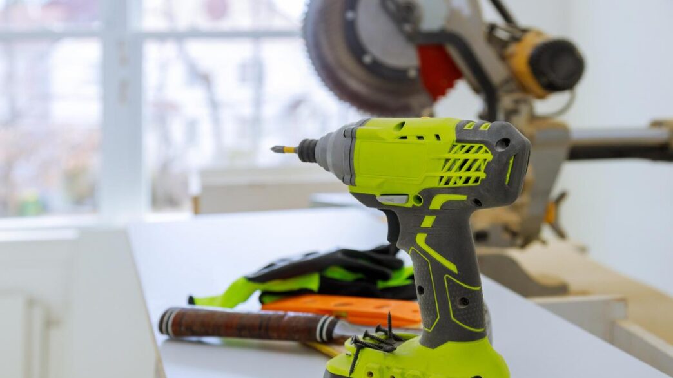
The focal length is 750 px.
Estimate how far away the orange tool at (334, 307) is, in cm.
93.8
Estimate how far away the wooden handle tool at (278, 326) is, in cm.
89.0
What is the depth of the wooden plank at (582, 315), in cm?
118.3
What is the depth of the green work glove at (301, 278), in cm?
102.5
